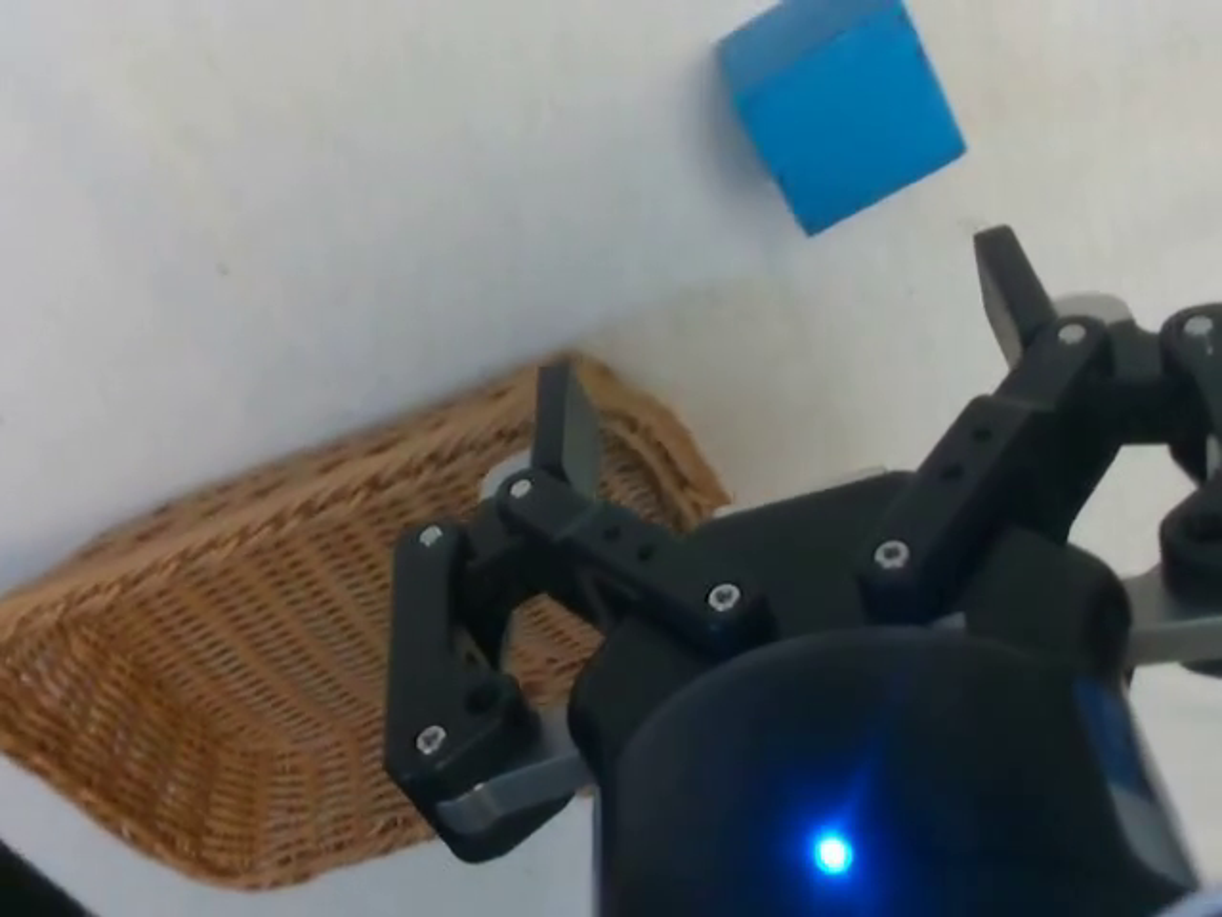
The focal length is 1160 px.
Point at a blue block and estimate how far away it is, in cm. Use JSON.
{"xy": [841, 109], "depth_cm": 31.2}
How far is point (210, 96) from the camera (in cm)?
35.7
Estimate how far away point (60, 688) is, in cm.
46.2
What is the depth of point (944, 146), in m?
0.318
